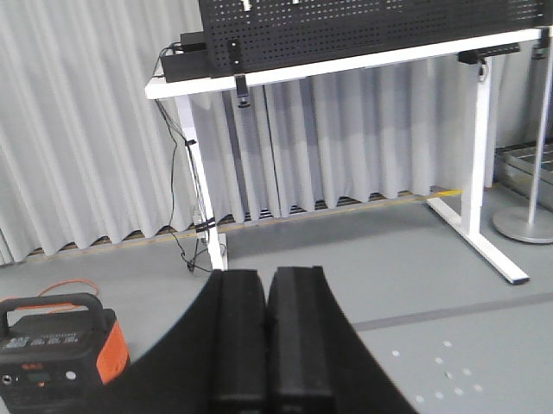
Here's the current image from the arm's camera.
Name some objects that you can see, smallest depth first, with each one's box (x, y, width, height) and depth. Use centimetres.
1. black and orange case: [0, 293, 130, 121]; 109.5 cm
2. black perforated panel: [199, 0, 354, 76]; 112.8 cm
3. black box: [161, 32, 49, 51]; 116.4 cm
4. white metal pole stand: [175, 96, 53, 174]; 161.2 cm
5. white desk: [145, 29, 396, 255]; 174.4 cm
6. white metal pole stand: [427, 57, 103, 228]; 174.5 cm
7. white metal pole stand: [493, 29, 60, 215]; 175.8 cm
8. black cable: [156, 100, 51, 119]; 187.4 cm
9. white curtain: [0, 0, 529, 265]; 190.3 cm
10. gray metal rack: [495, 142, 58, 69]; 201.7 cm

